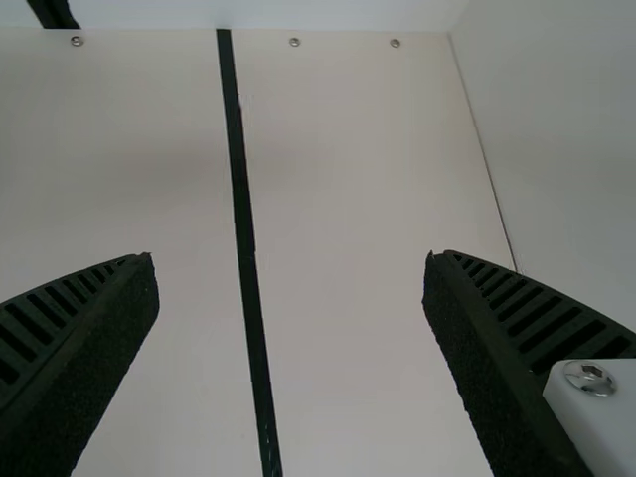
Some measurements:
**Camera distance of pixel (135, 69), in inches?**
17.8in

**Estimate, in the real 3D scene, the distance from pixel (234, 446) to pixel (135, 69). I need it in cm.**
42.5cm

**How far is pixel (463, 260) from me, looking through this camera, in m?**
0.105m

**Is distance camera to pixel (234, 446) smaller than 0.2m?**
no

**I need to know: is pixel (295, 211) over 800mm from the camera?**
no

